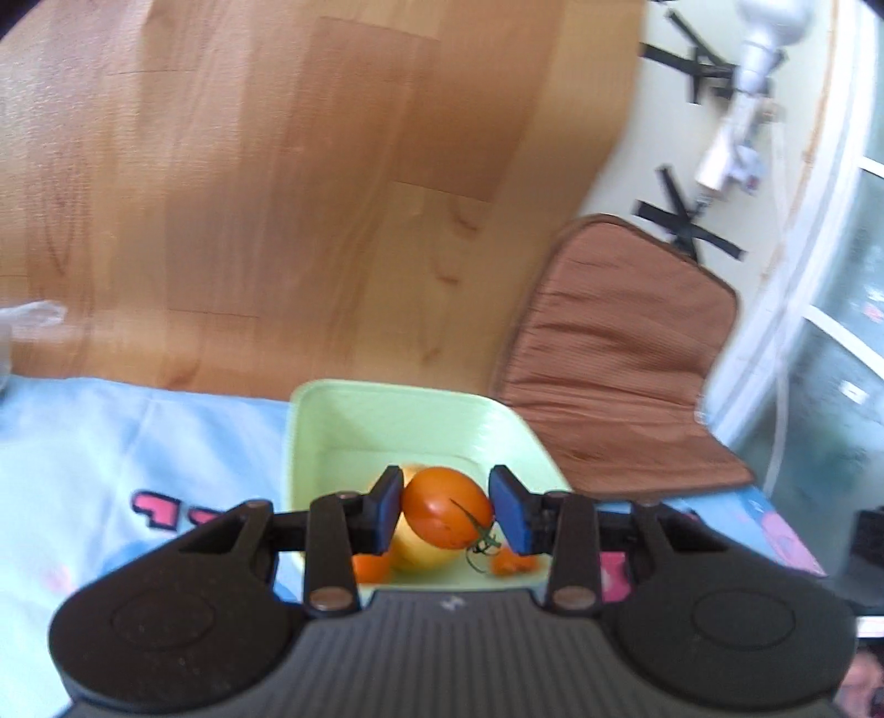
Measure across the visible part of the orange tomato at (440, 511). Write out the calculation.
True size: about 2.8 cm
Edges: (417, 535), (472, 480)
Size in the image = sqrt((472 - 417)^2 + (535 - 480)^2) = 78 px
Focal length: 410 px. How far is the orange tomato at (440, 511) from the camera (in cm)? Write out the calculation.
Depth = focal length * true size / size in the image = 410 * 2.8 / 78 = 14.7 cm
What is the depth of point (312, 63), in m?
0.21
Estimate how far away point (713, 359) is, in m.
0.53
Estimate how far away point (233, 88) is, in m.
0.21
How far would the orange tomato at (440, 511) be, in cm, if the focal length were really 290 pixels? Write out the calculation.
Depth = focal length * true size / size in the image = 290 * 2.8 / 78 = 10.4 cm
